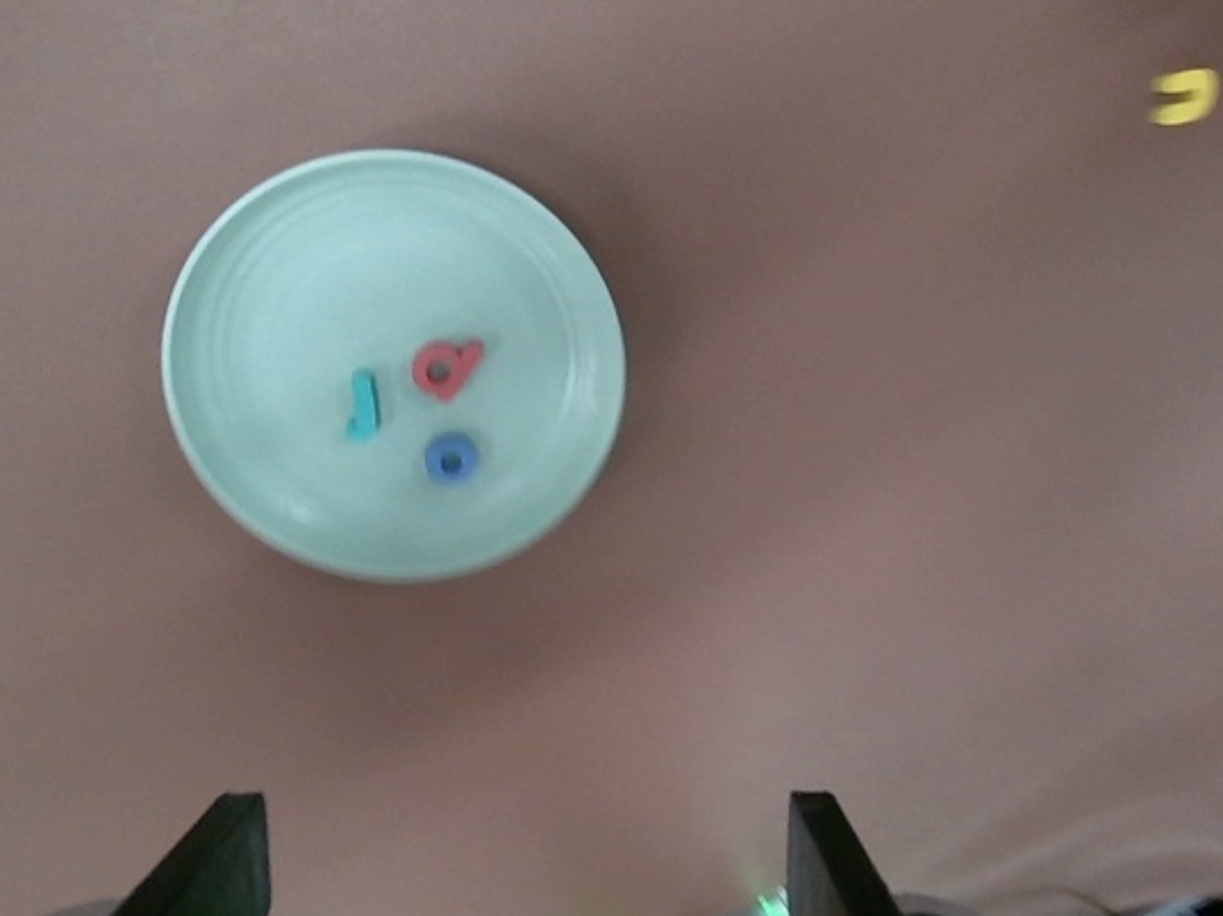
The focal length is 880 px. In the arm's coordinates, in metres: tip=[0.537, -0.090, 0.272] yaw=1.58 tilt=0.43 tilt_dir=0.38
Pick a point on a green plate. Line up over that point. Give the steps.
Green plate: pixel (364, 257)
Spot straight below the gripper: (462, 344)
Offset right in the image ≈ -0.039 m
Offset up in the image ≈ 0.040 m
Image right, in the arm's axes = (cos(yaw), sin(yaw)) = (cos(1.58), sin(1.58)) = (-0.009, 1.000)
Image up, in the arm's axes = (-sin(yaw), cos(yaw)) = (-1.000, -0.009)
Move = offset right × image right + offset up × image up = -0.039 × (-0.009, 1.000) + 0.040 × (-1.000, -0.009) = (-0.040, -0.039) m
Goal = tip + move = (0.537, -0.090) + (-0.040, -0.039) = (0.497, -0.129) m
Length of the move = √((-0.040)² + (-0.039)²) = 0.056 m
Lined up before moving (within 0.02 m)? 0.056 ≥ 0.02, so no
